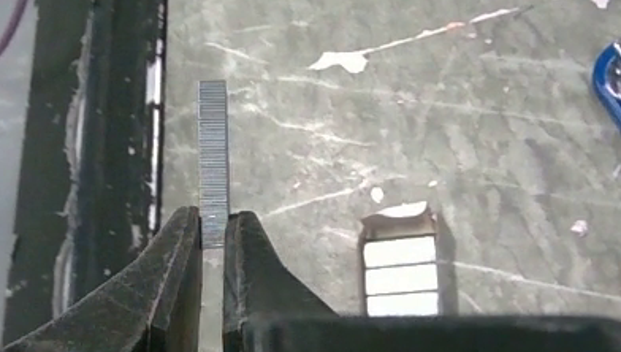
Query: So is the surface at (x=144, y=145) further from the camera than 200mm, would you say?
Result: yep
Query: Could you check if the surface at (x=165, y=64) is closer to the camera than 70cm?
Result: yep
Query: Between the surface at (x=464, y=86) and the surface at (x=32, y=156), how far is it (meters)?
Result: 0.296m
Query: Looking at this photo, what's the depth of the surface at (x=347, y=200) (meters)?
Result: 0.362m
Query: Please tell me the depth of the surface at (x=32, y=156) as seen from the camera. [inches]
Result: 18.3in
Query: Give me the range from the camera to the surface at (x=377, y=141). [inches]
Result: 14.4in
